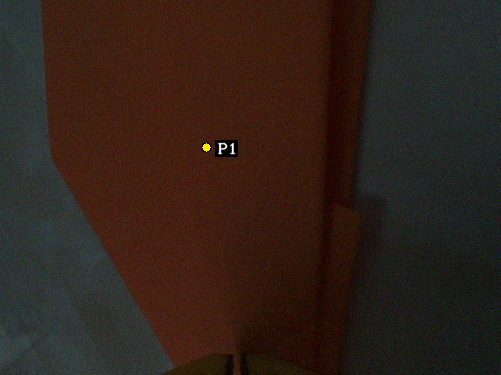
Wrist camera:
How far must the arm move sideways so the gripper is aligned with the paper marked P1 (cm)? Looks like 0.7 cm to the left.
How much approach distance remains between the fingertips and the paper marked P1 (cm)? 1.7 cm along the approach axis.
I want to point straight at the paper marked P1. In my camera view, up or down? Up from the camera's view.
